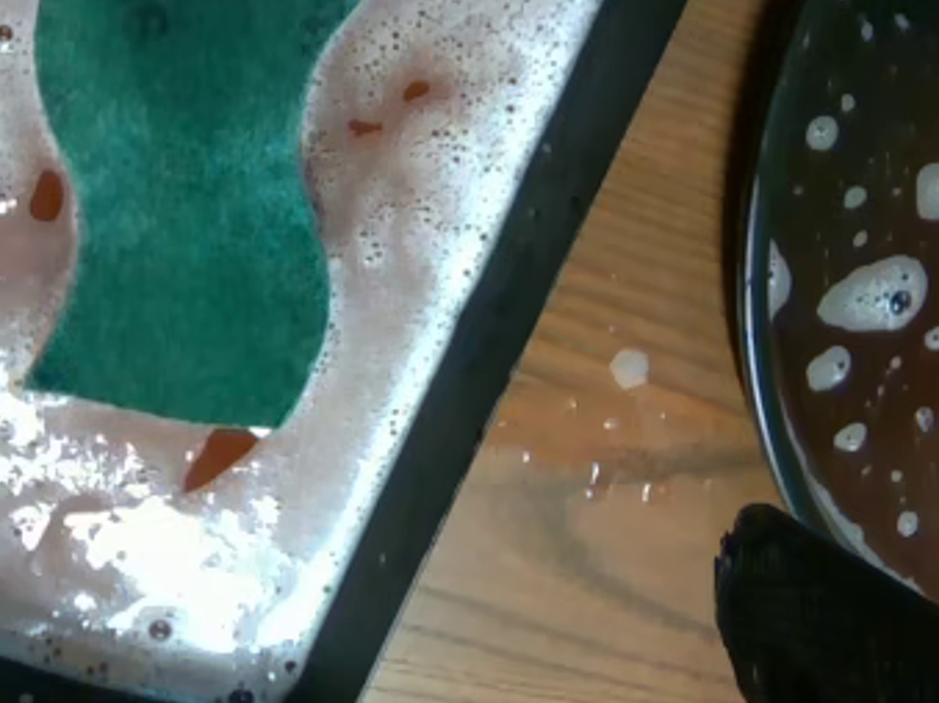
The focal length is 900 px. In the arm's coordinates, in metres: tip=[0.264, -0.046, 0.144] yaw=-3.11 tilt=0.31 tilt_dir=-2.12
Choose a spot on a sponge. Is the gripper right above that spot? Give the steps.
Sponge: at (184, 172)
Where the gripper would land: (254, 272)
Offset right in the image: about -0.016 m
Offset up in the image: about 0.025 m
Image right, in the arm's axes = (cos(yaw), sin(yaw)) = (cos(-3.11), sin(-3.11)) = (-1.000, -0.032)
Image up, in the arm's axes = (-sin(yaw), cos(yaw)) = (0.032, -1.000)
Move = offset right * image right + offset up * image up = -0.016 * (-1.000, -0.032) + 0.025 * (0.032, -1.000) = (0.017, -0.024) m
Goal = tip + move = (0.264, -0.046) + (0.017, -0.024) = (0.281, -0.070) m
Length of the move = sqrt(0.017^2 + (-0.024)^2) = 0.029 m
Lined up (within 0.02 m)? 0.029 >= 0.02, so no
